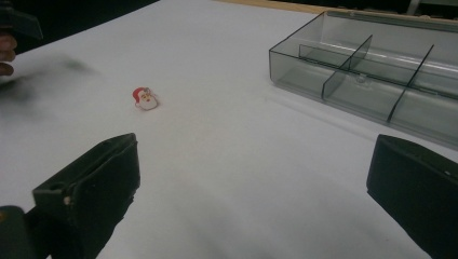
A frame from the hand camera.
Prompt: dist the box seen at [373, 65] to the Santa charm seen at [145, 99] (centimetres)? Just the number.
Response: 26

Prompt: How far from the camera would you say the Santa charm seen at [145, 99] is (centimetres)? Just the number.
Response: 26

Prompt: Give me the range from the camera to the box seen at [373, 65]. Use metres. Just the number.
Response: 0.26

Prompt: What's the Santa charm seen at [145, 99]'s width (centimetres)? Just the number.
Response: 2

